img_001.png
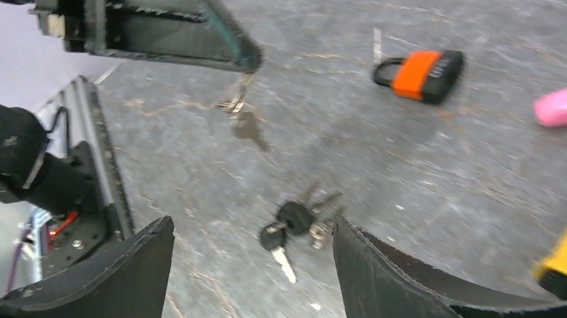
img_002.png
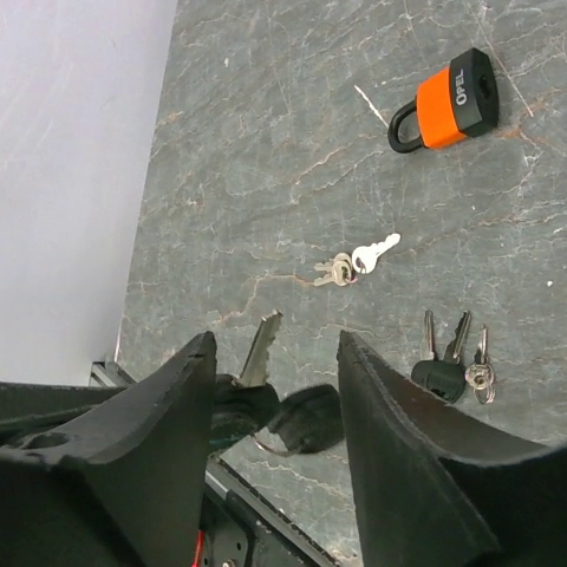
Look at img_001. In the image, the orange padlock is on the right.
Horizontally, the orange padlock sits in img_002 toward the right.
